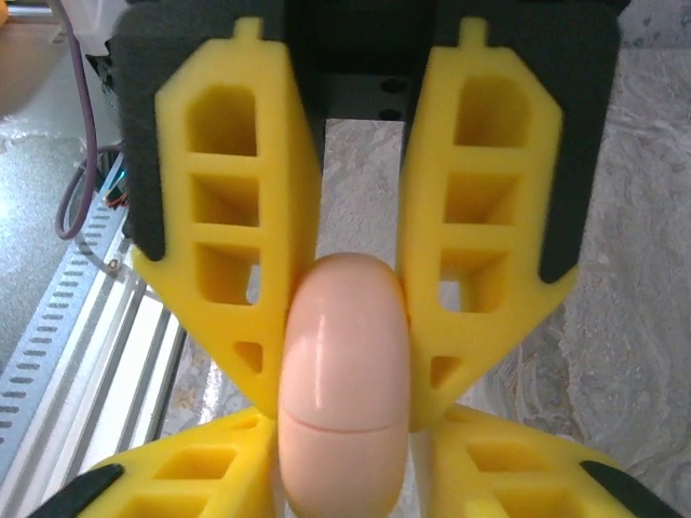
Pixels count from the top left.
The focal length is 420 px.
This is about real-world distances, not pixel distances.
Straight-line distance, the spot at pixel [297, 493] to the spot at pixel [368, 124]: 47 centimetres.
The depth of the spot at pixel [263, 336] is 7 centimetres.
In this image, the depth of the spot at pixel [588, 426] is roughly 30 centimetres.
Looking through the camera, the spot at pixel [415, 311] is about 7 centimetres away.
